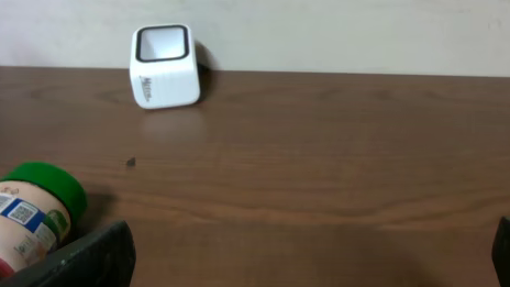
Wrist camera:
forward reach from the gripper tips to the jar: 12 cm.
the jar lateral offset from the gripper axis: Left 20 cm.
